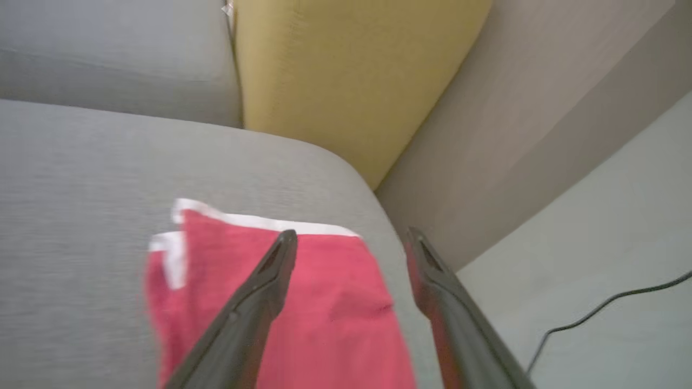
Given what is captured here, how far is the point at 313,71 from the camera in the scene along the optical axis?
36.6 cm

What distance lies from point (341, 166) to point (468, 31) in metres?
0.279

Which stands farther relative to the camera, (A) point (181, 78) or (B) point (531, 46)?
(A) point (181, 78)

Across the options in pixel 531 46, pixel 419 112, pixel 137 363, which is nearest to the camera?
pixel 137 363

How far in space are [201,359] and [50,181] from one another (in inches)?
8.40

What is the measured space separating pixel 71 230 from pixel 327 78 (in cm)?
33.2

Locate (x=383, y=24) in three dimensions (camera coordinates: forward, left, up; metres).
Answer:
(0.340, -0.048, 0.249)

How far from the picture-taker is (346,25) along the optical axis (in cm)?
32.9

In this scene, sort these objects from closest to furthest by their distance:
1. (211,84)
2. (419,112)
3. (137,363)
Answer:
(137,363), (211,84), (419,112)

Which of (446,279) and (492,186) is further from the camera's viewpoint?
(492,186)

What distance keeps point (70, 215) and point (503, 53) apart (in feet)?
1.698

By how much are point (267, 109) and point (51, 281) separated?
0.334 m

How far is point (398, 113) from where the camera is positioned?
0.470 metres

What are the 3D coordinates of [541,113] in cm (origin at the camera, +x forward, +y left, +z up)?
(34.5, -25.9, 13.6)

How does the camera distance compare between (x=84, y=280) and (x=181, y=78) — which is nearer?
(x=84, y=280)

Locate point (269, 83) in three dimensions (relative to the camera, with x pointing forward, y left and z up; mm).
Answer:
(380, 110, 191)

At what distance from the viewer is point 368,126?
0.472 meters

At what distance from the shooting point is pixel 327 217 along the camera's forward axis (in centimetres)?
27.6

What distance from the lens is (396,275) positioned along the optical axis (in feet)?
0.902

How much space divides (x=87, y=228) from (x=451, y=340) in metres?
0.216

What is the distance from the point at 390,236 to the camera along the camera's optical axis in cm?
31.8

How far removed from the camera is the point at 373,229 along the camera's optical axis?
31.0 centimetres

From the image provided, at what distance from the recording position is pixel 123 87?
354 millimetres
